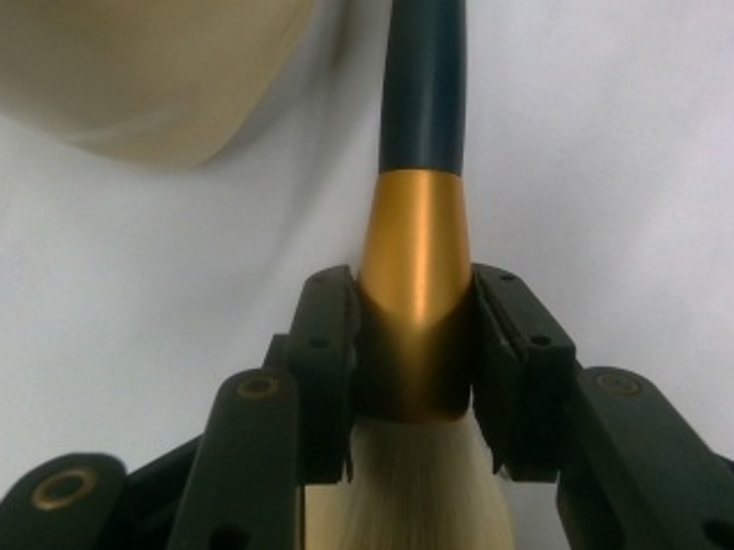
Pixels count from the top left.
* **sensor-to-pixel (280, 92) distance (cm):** 11.6
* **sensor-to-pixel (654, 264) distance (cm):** 12.5
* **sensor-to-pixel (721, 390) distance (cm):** 12.7
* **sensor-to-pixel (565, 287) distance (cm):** 12.3
